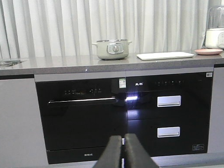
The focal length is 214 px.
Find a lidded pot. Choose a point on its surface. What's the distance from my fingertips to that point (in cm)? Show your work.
Where the fingertips would meet: pixel (121, 148), depth ≈ 12.0 cm
Lidded pot: pixel (112, 49), depth ≈ 149.9 cm
Ahead = object depth - fingertip depth = 149.9 - 12.0 = 137.9 cm
Right of the fingertips ≈ -6.1 cm
Down from the fingertips ≈ -34.9 cm
Straight-line distance = √(ahead² + right² + down²) = √(137.9² + (-6.1)² + (-34.9)²) = 142.4 cm
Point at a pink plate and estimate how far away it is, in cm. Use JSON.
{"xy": [208, 52], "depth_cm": 154.2}
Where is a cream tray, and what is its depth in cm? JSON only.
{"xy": [165, 55], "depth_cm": 157.6}
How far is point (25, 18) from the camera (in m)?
1.88
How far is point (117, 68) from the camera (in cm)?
138.4
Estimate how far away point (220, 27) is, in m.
1.88
